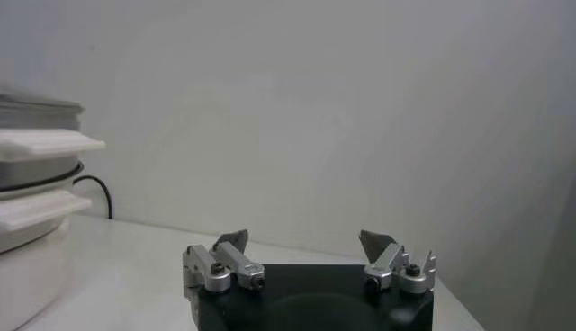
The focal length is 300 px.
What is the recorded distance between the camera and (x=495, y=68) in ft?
1.578

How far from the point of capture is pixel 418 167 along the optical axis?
517 millimetres

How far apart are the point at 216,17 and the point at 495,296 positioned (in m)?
0.717

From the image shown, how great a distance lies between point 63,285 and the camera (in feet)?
1.110

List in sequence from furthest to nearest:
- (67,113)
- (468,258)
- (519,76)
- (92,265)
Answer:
(468,258) > (519,76) > (92,265) > (67,113)

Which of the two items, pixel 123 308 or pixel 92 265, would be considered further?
pixel 92 265

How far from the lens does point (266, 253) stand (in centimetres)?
53.4

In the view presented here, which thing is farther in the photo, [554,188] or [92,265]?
[554,188]

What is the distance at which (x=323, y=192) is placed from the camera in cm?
54.3

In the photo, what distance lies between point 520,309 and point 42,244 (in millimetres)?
729

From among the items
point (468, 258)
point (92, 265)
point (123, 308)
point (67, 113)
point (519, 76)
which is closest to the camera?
point (67, 113)

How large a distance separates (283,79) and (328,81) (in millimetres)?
80

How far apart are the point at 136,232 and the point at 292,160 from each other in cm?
31.8

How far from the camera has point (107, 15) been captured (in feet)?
1.786

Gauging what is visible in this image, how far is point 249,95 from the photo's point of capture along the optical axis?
21.14 inches

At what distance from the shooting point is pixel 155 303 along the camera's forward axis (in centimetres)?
36.1

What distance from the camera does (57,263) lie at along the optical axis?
1.035ft

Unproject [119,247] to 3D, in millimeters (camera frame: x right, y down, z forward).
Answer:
(-282, 132, 479)

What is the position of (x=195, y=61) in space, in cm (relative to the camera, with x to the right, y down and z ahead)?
(-17.6, -19.4, 54.1)

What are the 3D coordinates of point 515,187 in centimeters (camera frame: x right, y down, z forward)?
(38.6, 3.6, 50.4)

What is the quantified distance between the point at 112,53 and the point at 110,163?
0.210m

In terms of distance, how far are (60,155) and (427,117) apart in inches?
19.86
